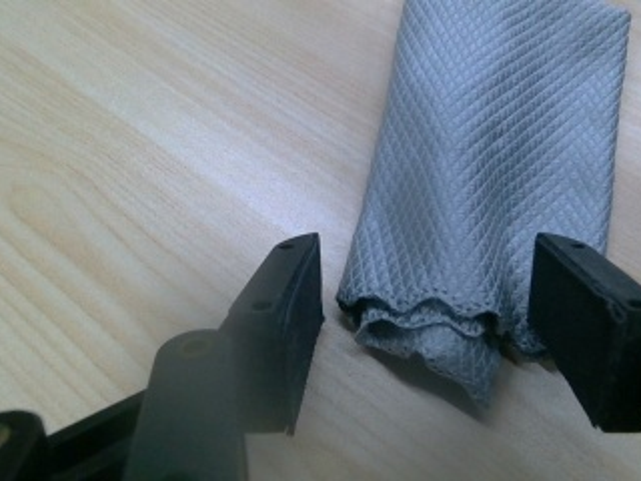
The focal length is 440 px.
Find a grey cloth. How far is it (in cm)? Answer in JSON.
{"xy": [493, 165], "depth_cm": 11.7}
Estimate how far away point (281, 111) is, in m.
0.139
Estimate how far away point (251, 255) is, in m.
0.119
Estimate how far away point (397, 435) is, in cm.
10.3
